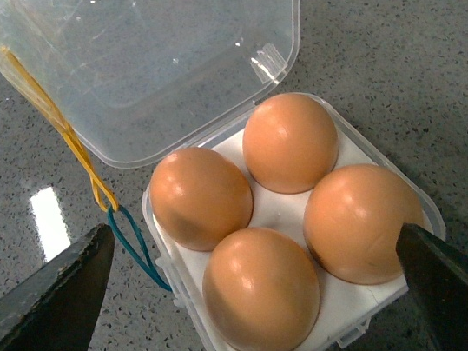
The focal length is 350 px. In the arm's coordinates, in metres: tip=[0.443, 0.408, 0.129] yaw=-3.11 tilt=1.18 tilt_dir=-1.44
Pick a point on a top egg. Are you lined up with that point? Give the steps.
Top egg: at (290, 136)
Where the gripper would land, going straight down: (254, 249)
Error right in the image ≈ 0.016 m
Error up in the image ≈ 0.045 m
Image right, in the arm's axes = (cos(yaw), sin(yaw)) = (cos(-3.11), sin(-3.11)) = (-1.000, -0.032)
Image up, in the arm's axes = (-sin(yaw), cos(yaw)) = (0.032, -1.000)
Move = error right × image right + error up × image up = 0.016 × (-1.000, -0.032) + 0.045 × (0.032, -1.000) = (-0.015, -0.046) m
Goal = tip + move = (0.443, 0.408) + (-0.015, -0.046) = (0.428, 0.362) m
Distance to move = √((-0.015)² + (-0.046)²) = 0.048 m
Lined up (within 0.02 m)? 0.048 ≥ 0.02, so no
